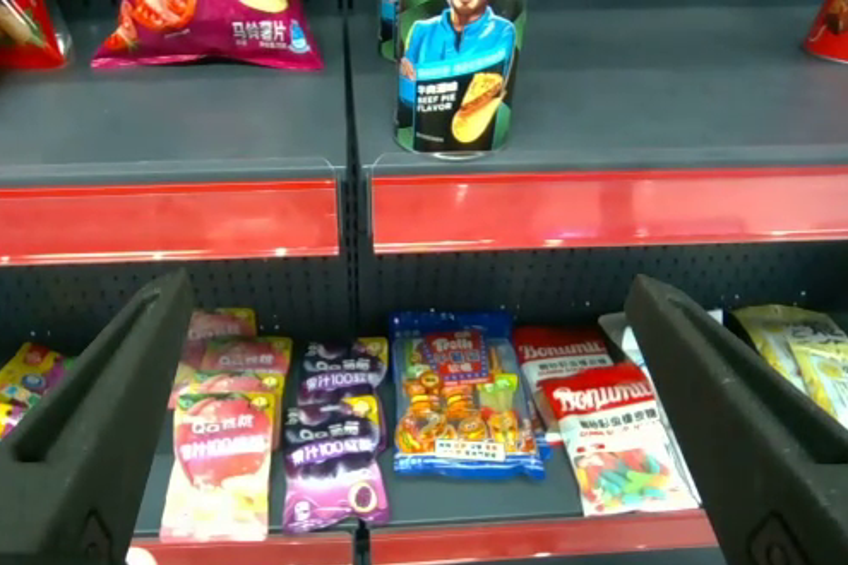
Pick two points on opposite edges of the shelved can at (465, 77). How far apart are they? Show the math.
True size ≈ 5.9 cm
Edges: (398, 77), (514, 77)
Size in the image = 514 - 398 = 116 px
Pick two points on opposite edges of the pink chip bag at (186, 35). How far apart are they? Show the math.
True size ≈ 14.5 cm
Edges: (112, 35), (309, 35)
Size in the image = 309 - 112 = 197 px
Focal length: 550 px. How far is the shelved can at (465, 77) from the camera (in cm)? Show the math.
Distance = focal length * true size / size in the image = 550 * 5.9 / 116 = 28.0 cm
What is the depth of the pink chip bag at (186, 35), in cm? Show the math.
Distance = focal length * true size / size in the image = 550 * 14.5 / 197 = 40.5 cm
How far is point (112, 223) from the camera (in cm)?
29.1
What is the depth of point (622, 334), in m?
0.718
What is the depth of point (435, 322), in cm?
73.4
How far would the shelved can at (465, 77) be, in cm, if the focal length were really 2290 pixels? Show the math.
Distance = focal length * true size / size in the image = 2290 * 5.9 / 116 = 116.5 cm
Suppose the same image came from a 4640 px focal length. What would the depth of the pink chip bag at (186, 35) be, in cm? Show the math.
Distance = focal length * true size / size in the image = 4640 * 14.5 / 197 = 341.5 cm
